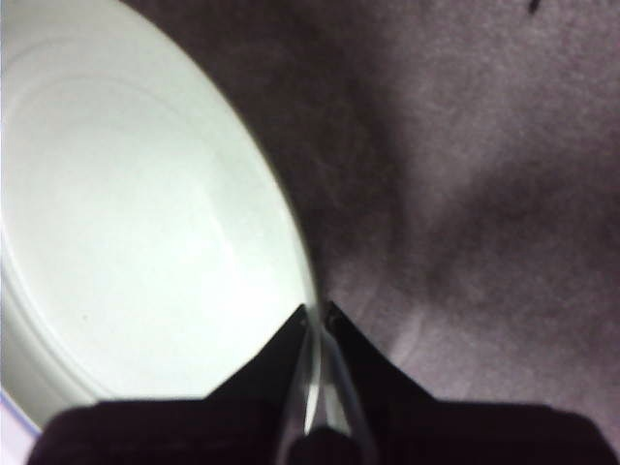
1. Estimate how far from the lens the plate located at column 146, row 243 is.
Roughly 6.6 in
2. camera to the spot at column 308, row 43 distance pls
Roughly 5.4 in
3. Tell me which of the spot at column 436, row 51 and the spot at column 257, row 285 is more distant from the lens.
The spot at column 257, row 285
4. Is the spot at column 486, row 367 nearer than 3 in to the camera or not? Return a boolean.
False
